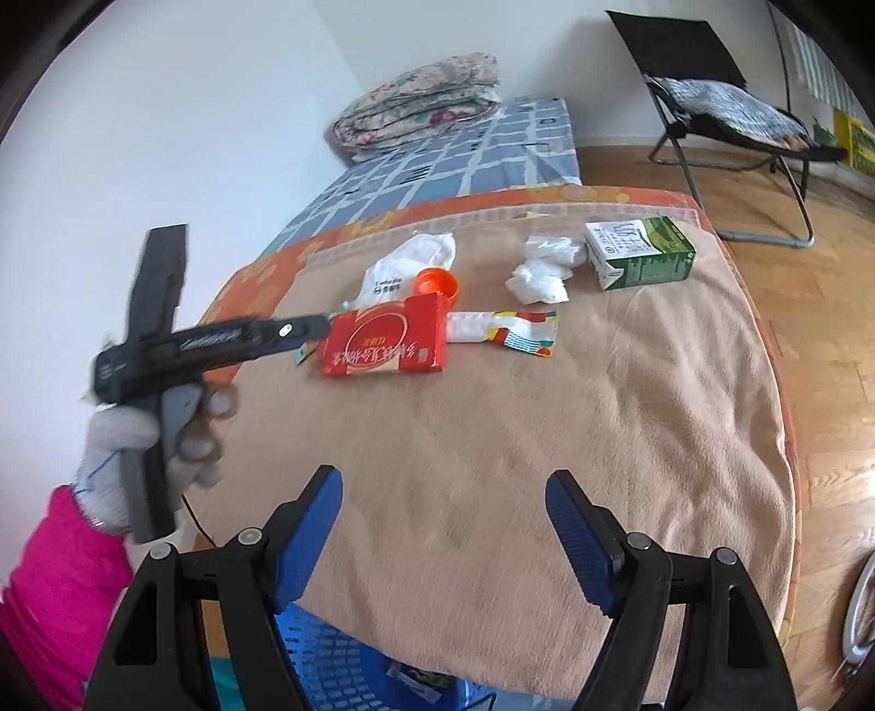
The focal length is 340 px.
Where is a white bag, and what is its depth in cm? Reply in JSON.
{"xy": [390, 277], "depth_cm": 38.0}
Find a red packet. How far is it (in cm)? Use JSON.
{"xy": [390, 337], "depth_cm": 32.3}
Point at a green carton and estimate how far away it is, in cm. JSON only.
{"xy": [633, 252], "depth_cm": 26.2}
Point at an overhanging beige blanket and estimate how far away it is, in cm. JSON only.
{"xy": [444, 566], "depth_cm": 21.5}
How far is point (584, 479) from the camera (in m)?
0.21
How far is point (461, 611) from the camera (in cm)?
19.3
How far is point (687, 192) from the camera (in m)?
0.85
